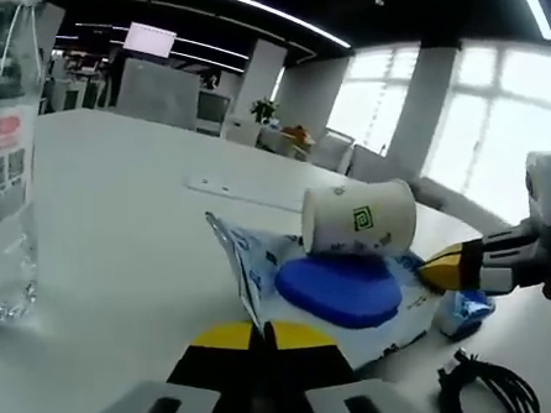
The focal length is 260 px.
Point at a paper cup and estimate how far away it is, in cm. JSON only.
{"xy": [353, 218], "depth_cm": 19.6}
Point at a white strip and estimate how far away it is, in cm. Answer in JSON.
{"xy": [331, 38], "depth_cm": 371.8}
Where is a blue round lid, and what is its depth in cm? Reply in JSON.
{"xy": [351, 292], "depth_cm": 16.9}
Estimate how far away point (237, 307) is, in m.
0.178
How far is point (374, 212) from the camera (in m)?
0.197
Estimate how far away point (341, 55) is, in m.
4.370
